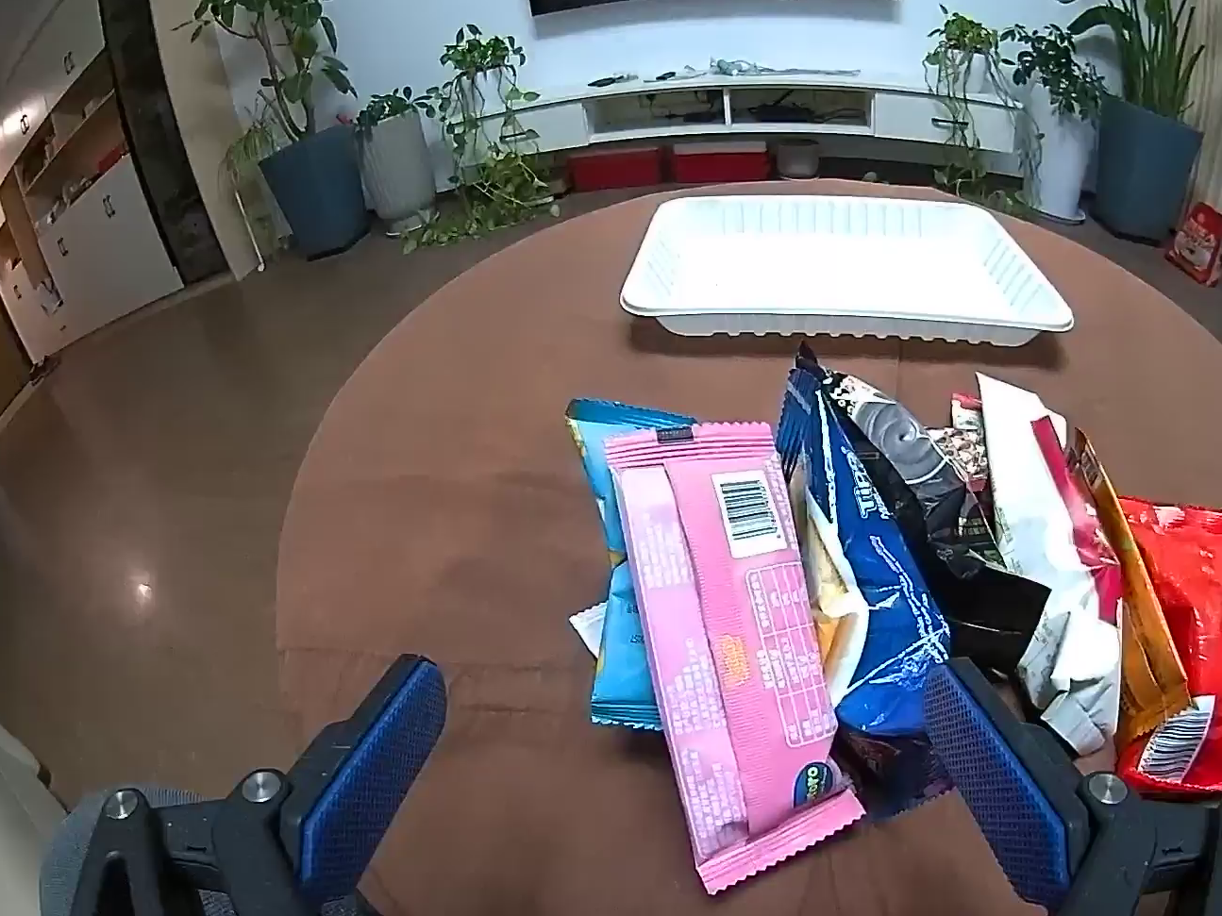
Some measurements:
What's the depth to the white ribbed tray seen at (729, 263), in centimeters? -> 40.1 cm
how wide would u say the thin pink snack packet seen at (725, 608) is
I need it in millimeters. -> 44 mm
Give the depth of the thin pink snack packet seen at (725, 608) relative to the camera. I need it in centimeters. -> 14.8 cm
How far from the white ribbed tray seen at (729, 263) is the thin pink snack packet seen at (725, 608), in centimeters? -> 32.7 cm
